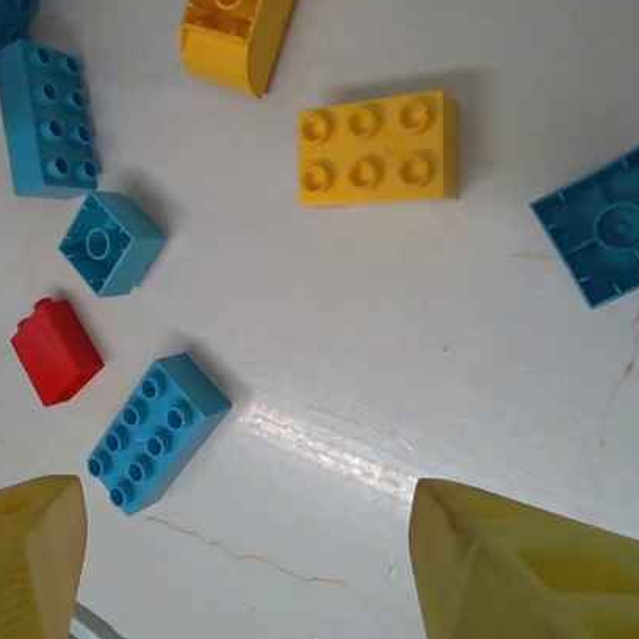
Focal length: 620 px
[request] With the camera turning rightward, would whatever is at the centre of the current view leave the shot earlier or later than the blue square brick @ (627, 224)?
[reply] Earlier.
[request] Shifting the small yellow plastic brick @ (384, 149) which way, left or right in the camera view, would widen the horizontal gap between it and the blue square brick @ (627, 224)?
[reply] Left.
